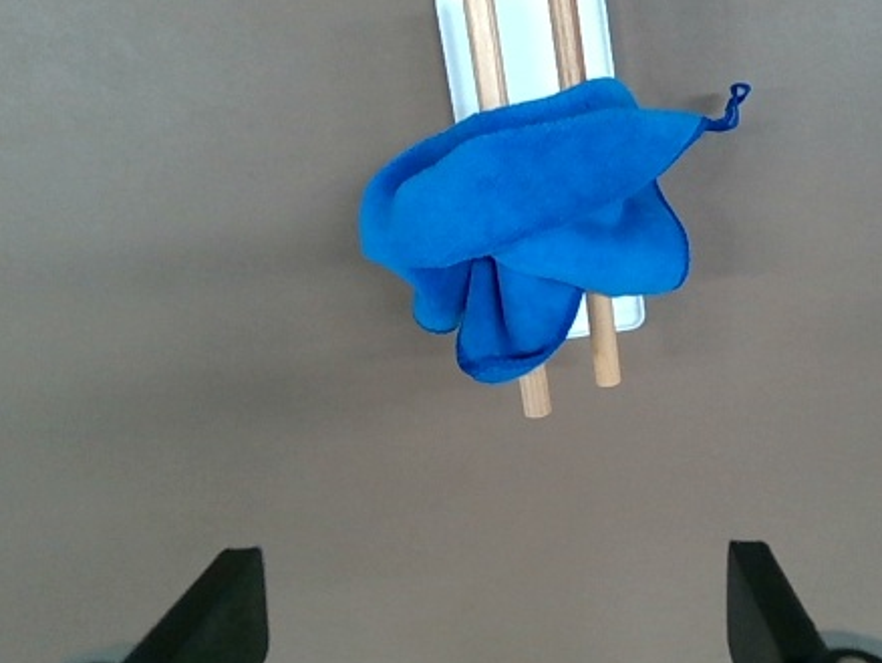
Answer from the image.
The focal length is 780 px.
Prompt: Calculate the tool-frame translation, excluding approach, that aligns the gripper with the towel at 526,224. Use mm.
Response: left 1, up 62

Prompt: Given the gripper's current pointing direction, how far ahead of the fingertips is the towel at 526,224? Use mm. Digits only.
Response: 216

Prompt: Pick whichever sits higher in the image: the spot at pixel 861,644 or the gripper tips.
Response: the gripper tips

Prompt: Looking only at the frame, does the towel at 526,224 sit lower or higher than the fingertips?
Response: higher

